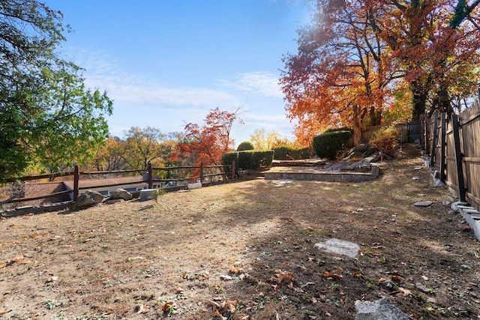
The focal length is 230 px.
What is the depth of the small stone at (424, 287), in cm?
220.7
